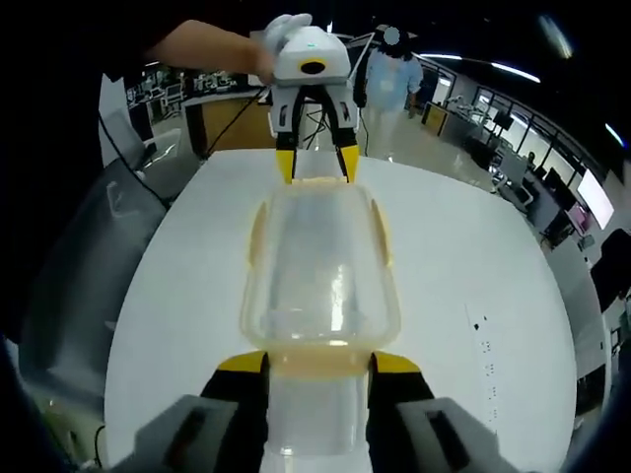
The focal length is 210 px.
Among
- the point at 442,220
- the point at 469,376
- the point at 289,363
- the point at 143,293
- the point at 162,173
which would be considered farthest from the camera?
the point at 162,173

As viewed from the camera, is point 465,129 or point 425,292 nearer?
point 425,292

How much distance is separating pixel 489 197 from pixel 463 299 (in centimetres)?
58.4

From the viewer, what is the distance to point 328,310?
19.4 cm

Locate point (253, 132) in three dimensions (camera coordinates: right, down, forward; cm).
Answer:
(-56.7, -107.7, 156.8)

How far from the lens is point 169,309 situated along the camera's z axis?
0.23m

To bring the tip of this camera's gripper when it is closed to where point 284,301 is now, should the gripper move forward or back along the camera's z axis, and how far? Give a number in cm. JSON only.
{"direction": "forward", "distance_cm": 7.4}

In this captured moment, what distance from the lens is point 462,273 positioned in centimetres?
33.0

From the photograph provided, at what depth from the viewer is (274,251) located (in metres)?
0.23

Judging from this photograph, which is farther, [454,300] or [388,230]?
[388,230]

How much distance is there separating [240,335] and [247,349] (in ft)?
0.07

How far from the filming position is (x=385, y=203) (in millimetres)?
424

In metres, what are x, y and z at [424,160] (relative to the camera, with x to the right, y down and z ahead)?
(1.581, -1.367, 2.542)

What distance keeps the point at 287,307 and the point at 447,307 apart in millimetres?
258

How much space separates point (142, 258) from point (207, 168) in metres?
0.30

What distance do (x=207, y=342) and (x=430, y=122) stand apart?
17.945 feet

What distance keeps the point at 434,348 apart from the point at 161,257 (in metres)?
0.46

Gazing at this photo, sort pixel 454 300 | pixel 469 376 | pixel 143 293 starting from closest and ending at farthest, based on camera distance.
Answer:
pixel 469 376 < pixel 143 293 < pixel 454 300

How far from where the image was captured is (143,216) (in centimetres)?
30.1

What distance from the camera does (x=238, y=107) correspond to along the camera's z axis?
1407mm

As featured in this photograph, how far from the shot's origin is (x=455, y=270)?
0.33 metres

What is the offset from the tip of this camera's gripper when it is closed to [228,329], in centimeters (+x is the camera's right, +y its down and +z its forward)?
(-12.4, 4.3, 10.6)

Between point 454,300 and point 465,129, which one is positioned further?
point 465,129

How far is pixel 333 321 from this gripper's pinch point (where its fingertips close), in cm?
6.1

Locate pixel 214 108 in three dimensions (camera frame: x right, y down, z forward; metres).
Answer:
(-0.943, -1.322, 1.386)

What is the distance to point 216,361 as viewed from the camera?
0.675ft

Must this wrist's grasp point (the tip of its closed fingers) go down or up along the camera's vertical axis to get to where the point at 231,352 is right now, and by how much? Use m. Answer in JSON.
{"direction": "down", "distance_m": 0.066}
